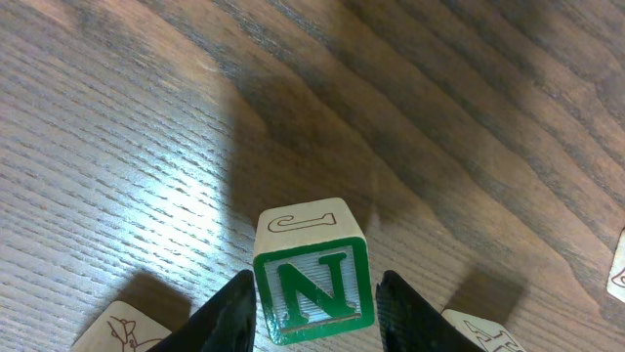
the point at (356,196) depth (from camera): 0.11 m
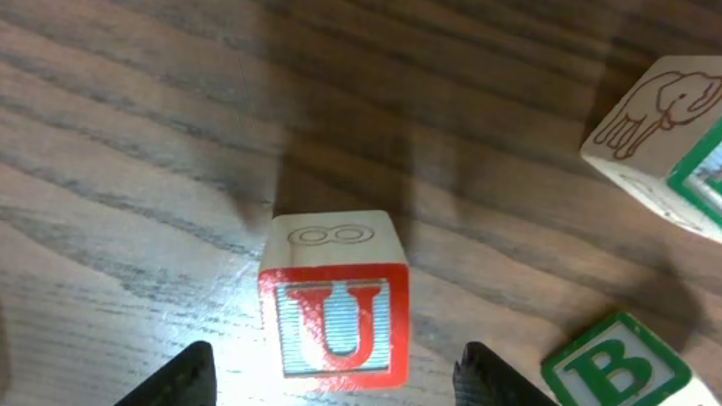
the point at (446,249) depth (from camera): 0.13 m
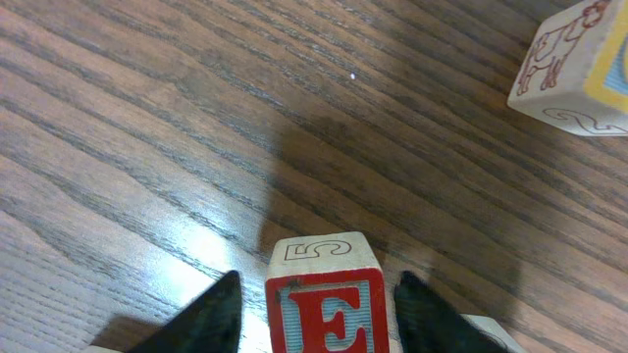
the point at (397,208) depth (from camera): 0.11 m
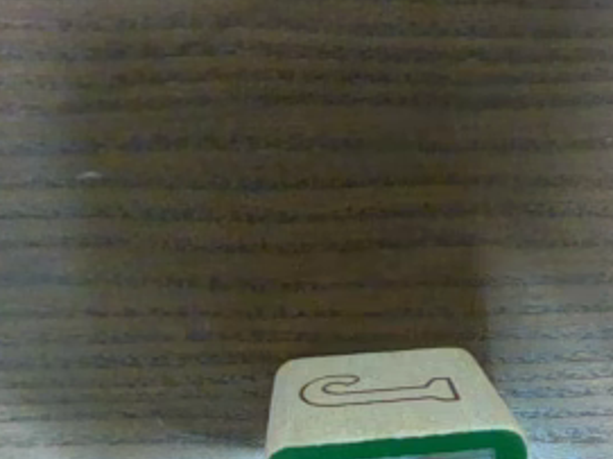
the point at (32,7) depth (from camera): 0.10 m
